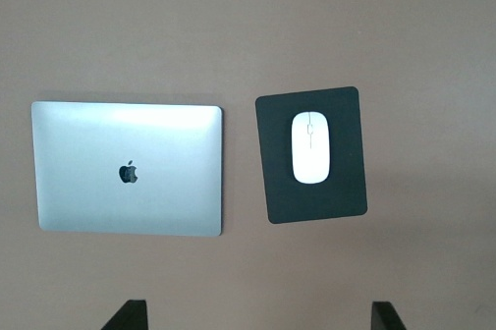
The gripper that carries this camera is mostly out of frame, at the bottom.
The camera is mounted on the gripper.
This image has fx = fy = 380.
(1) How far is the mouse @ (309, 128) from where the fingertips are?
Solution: 0.450 m
